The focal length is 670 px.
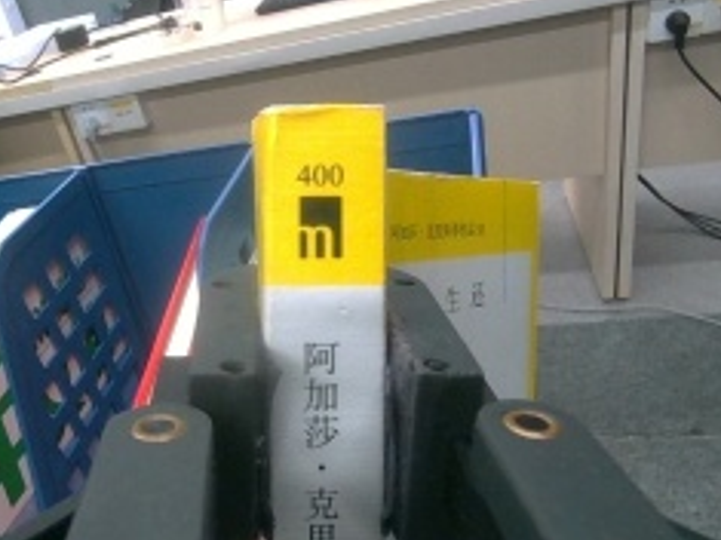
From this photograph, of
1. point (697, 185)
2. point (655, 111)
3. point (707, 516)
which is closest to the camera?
point (707, 516)

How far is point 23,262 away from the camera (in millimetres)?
234

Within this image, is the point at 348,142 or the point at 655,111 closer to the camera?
the point at 348,142

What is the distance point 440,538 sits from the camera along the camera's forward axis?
0.270 feet

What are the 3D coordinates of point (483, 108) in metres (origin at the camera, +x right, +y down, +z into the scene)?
(0.243, -0.330, 1.427)

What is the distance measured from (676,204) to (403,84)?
96.4cm

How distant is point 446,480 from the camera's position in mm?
81

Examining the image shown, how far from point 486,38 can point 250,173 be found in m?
1.203

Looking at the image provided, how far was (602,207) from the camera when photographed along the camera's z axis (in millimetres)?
1600

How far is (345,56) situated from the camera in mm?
1372

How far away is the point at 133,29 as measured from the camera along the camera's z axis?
173.1 centimetres

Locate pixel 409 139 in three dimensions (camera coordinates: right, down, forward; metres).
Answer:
(0.017, -0.050, 0.262)

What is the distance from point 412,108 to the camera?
56.30 inches

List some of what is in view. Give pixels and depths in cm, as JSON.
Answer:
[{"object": "yellow-and-white paperback book", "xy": [326, 366], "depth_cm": 8.6}]

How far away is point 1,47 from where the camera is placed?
170.7cm

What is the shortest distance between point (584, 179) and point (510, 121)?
411 mm

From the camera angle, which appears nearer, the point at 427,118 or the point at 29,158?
the point at 427,118

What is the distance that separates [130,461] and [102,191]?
0.813 ft
